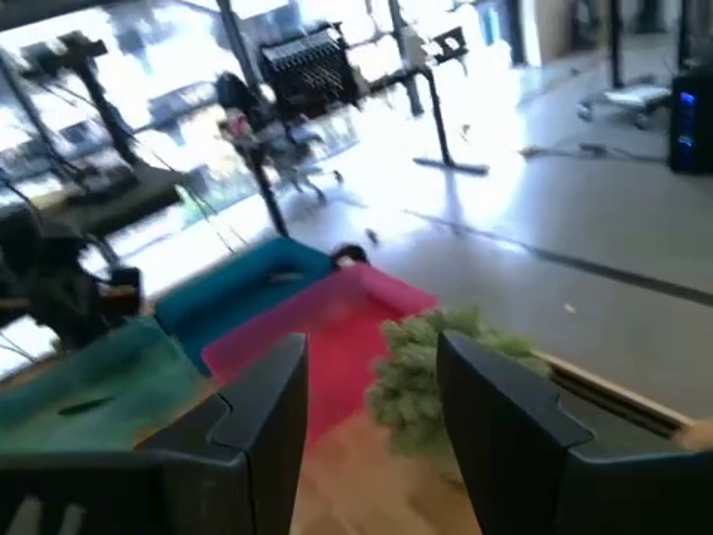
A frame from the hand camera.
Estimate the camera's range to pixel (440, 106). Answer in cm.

350.0 centimetres.

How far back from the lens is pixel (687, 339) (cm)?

165.1 centimetres.

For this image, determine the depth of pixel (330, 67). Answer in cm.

253.5 centimetres.

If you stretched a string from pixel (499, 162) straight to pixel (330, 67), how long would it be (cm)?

154.6 centimetres.

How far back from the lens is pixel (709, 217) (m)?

2.237 metres.

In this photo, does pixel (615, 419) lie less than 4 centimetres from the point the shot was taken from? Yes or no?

No.

